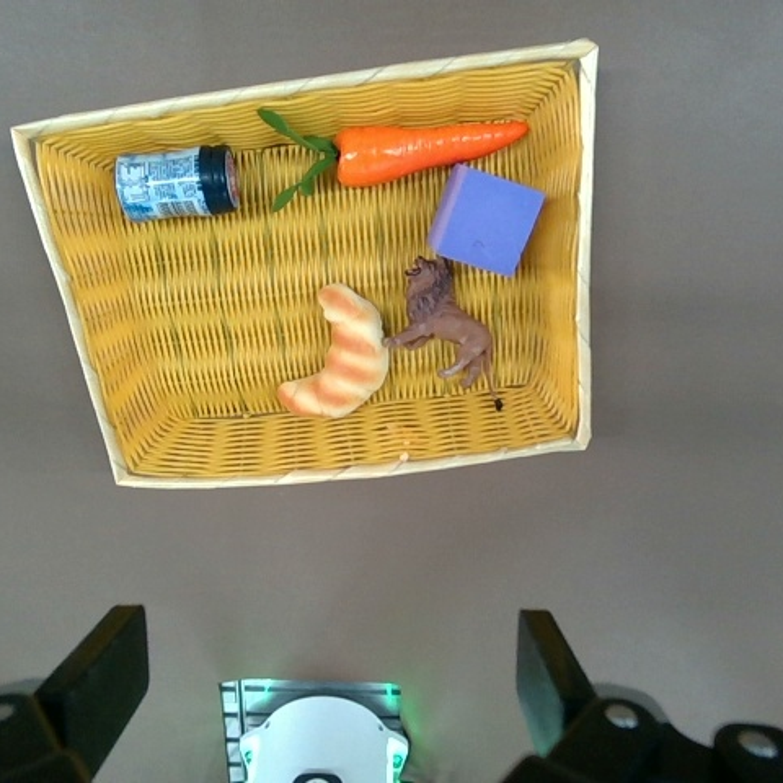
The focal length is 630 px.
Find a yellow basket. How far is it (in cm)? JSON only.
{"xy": [193, 310], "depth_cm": 52.3}
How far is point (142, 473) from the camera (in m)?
0.525
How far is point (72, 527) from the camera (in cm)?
60.5
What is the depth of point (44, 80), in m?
0.464
